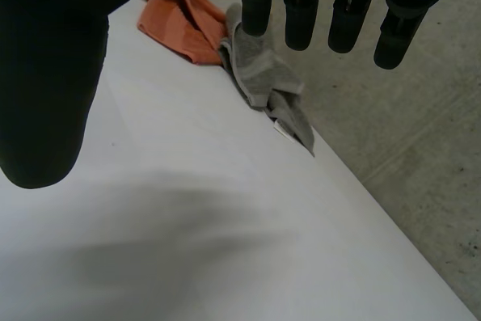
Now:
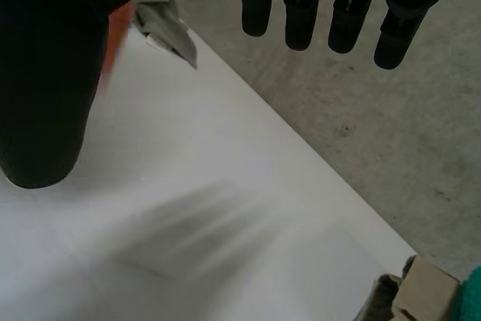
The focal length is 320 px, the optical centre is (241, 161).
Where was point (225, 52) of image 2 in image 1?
[334, 141]
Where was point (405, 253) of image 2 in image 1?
out of view
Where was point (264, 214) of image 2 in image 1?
out of view
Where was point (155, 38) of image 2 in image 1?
[281, 123]
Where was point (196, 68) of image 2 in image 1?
[313, 156]
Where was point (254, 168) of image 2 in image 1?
[389, 288]
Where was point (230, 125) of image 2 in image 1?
[356, 229]
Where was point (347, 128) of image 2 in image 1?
[476, 247]
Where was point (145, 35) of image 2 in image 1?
[273, 120]
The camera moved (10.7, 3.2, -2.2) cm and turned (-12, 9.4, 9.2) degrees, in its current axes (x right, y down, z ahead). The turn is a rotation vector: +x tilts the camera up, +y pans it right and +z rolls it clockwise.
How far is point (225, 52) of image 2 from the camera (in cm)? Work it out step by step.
In image 1: (334, 141)
Lens distortion: small
With the camera's turn undone = (334, 141) rotated by (12, -9.4, -9.2) degrees = (272, 63)
Disparity in x = 272 - 225 = 47 px
Pixels from centre = 272 - 241 = 31 px
Depth = (focal length * move right - pixels from centre * move ahead) / disparity = (320 * 10.7 - 31 * (-2.2)) / 47 = (3424 - (-68.2)) / 47 = 3492.2 / 47 = 74.3 cm
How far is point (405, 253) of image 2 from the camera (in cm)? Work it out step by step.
In image 1: out of view, so can't triangulate
Depth: about 56.6 cm
